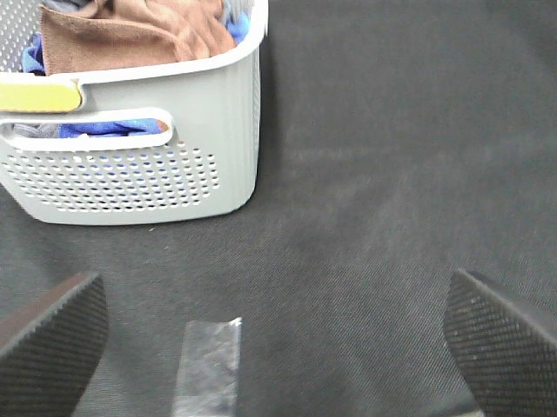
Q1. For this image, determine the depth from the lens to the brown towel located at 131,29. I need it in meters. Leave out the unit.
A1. 0.421

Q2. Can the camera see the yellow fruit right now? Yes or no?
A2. no

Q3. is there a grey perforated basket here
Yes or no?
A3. yes

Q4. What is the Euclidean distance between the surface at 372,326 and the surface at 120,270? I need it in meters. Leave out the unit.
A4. 0.231

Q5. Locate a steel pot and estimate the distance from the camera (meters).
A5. not in frame

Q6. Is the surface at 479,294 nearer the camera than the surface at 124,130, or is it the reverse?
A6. surface at 479,294

